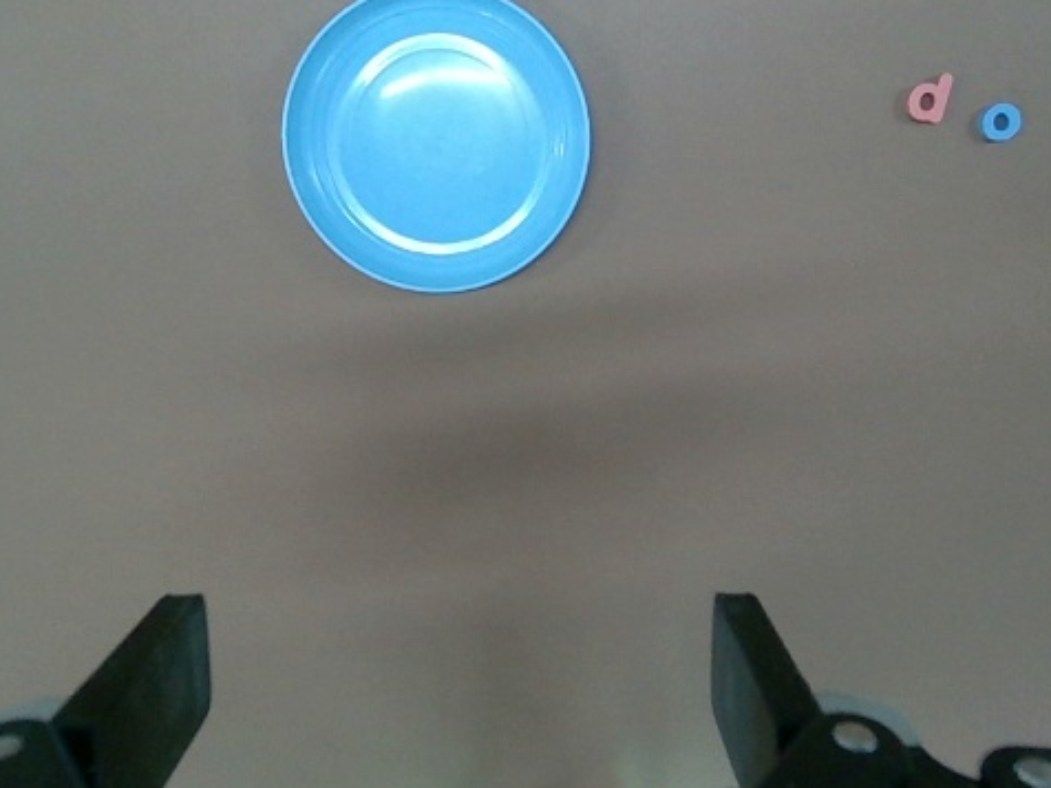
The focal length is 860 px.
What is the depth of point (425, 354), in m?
0.599
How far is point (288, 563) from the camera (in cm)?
63.2
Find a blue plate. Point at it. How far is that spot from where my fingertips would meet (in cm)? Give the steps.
Where the fingertips would meet: at (463, 613), depth ≈ 16.4 cm
Blue plate: at (433, 104), depth ≈ 56.3 cm
Forward = object depth − fingertip depth = 56.3 − 16.4 = 39.9 cm
Right of the fingertips ≈ -4.4 cm
Down from the fingertips ≈ -18.4 cm
Straight-line distance = √(forward² + right² + down²) = √(39.9² + (-4.4)² + (-18.4)²) = 44.2 cm
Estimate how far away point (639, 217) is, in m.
0.579
